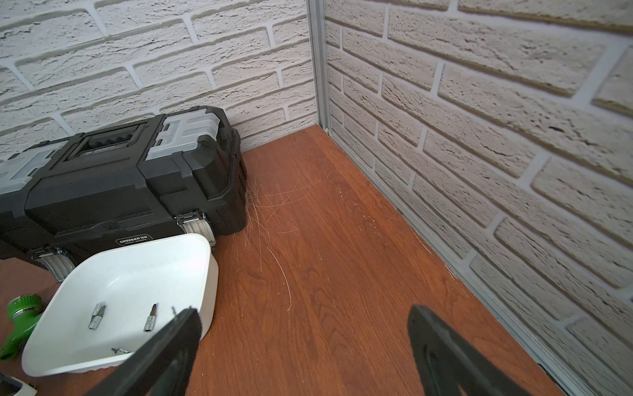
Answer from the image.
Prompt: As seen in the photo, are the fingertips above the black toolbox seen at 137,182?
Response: No.

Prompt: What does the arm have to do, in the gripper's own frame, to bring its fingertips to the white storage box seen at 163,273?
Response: The gripper should go 26.1 cm to the left, 21.0 cm down and 23.6 cm forward.

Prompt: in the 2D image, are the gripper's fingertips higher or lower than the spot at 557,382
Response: The gripper's fingertips are higher in the 2D image.

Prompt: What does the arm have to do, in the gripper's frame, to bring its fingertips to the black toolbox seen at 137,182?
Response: In the end effector's own frame, reaching the black toolbox seen at 137,182 takes a move of 25.1 cm to the left, 4.3 cm down and 23.5 cm forward.

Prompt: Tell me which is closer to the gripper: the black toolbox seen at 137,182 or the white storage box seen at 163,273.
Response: The black toolbox is the nearer one.

